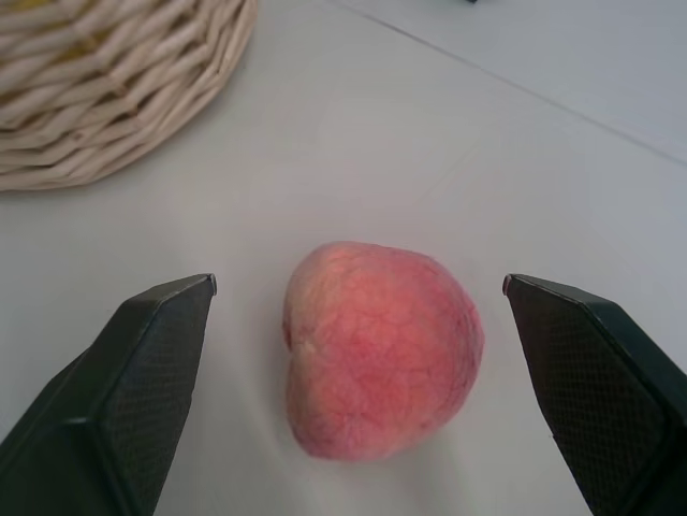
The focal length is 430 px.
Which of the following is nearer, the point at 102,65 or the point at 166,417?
the point at 166,417

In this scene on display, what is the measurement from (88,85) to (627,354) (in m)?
0.147

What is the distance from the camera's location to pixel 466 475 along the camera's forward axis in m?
0.121

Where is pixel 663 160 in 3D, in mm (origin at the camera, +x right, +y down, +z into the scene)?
(150, -44, 191)

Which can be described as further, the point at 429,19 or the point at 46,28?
the point at 429,19

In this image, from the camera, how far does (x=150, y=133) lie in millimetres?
150

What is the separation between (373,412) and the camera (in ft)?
0.307

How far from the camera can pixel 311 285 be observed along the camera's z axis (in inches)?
4.21

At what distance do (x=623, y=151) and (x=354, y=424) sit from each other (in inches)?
7.23

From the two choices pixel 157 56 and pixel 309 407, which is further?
pixel 157 56

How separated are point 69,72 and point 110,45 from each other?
0.53 inches

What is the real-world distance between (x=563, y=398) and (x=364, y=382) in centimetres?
3.9

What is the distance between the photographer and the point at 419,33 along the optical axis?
0.706 feet

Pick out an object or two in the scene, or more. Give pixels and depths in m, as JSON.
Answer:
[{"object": "pink peach", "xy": [376, 350], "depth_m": 0.095}]

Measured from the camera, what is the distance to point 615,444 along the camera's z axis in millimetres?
63

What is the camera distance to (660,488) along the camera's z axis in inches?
2.23

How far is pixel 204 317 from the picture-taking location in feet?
0.302

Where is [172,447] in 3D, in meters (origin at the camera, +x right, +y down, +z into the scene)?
(-0.029, 0.033, 0.073)
